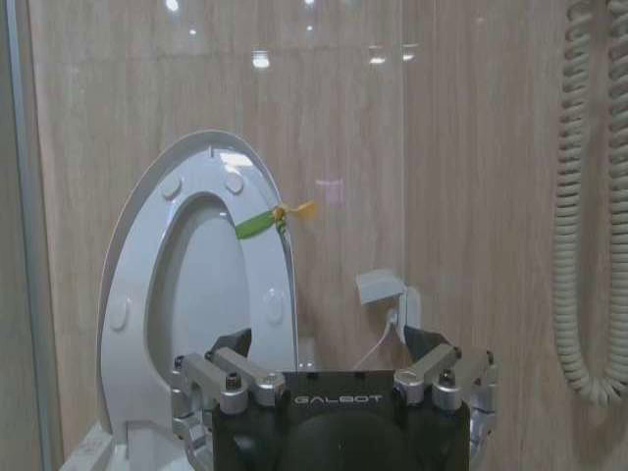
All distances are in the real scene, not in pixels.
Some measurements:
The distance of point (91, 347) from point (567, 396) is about 1121 millimetres.
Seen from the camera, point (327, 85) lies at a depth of 903 millimetres.
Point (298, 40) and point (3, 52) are 792 millimetres apart.
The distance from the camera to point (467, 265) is 554 millimetres.
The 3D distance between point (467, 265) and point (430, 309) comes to 204 millimetres.
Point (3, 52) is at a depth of 847 millimetres.
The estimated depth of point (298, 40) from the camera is 891 millimetres.
